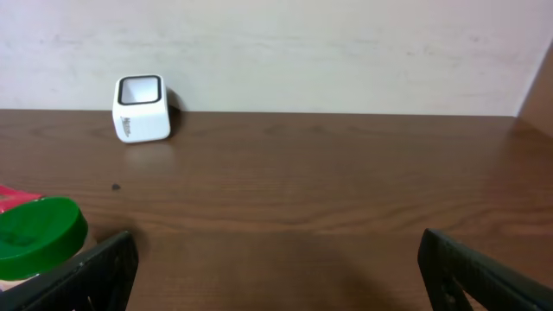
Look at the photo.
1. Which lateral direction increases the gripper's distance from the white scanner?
Right
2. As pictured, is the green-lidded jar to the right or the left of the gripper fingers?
Left
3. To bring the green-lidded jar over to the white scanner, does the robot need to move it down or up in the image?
Up
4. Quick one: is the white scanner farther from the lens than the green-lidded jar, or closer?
Farther
